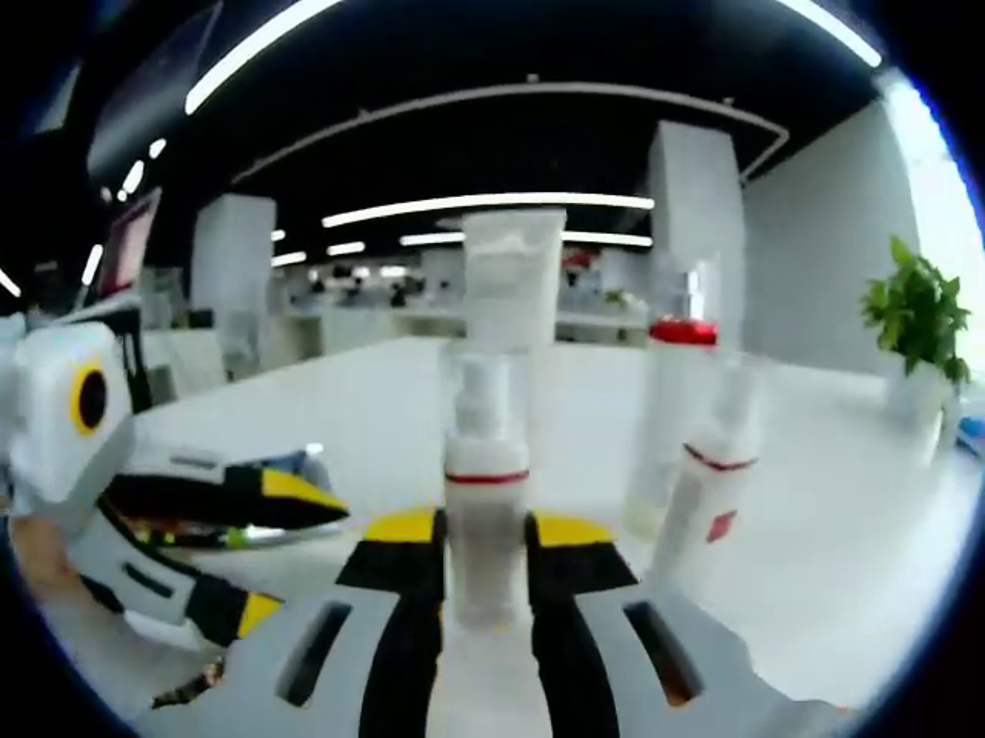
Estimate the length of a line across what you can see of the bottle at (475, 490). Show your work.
True span ≈ 2.7 cm
Endpoints: (445, 490), (525, 490)
Span in pixels = 525 - 445 = 80 px
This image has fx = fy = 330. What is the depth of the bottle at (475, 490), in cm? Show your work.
Distance = focal length × true span / span in pixels = 330 × 2.7 / 80 = 11.1 cm
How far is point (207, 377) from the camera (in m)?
1.510
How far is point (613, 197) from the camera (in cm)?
381.5
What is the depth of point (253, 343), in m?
2.801
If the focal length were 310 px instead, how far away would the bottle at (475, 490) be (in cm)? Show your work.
Distance = focal length × true span / span in pixels = 310 × 2.7 / 80 = 10.5 cm
